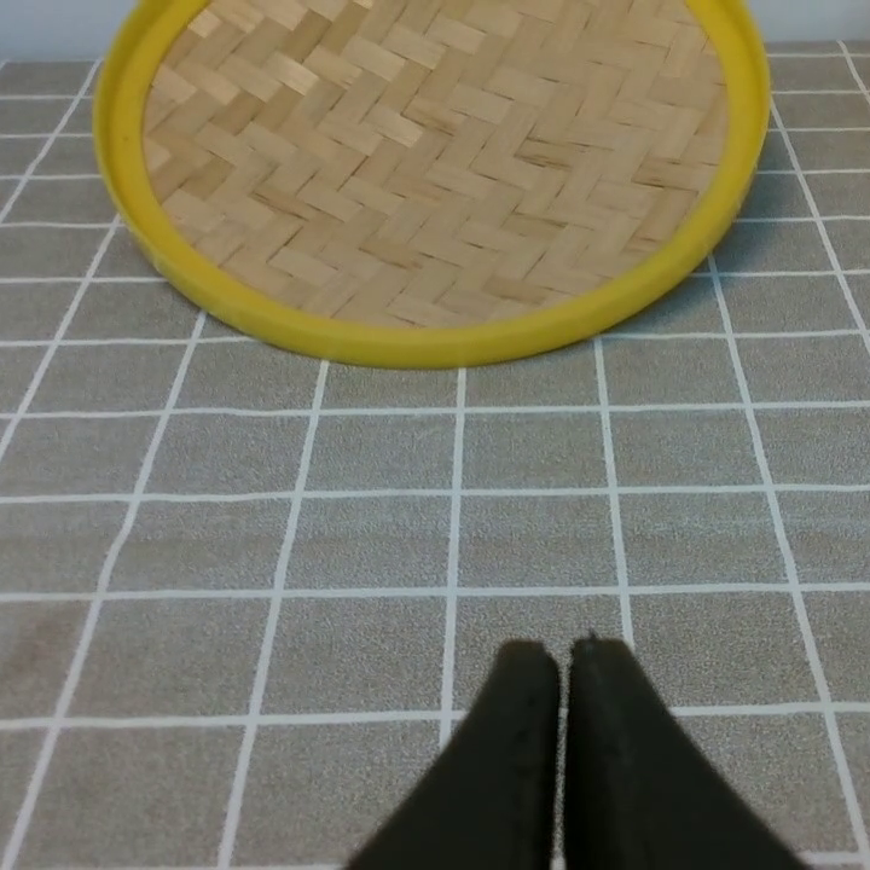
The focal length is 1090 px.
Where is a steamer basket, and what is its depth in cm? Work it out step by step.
Position in the image: (425, 179)
Edges: (106, 183), (749, 183)
Apparent span = 749 - 106 = 643 px
Actual span ~ 23.1 cm
Depth = focal length * actual span / apparent span = 1090 * 23.1 / 643 = 39.2 cm
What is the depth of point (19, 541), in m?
0.309
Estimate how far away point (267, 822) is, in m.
0.245
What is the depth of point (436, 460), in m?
0.335
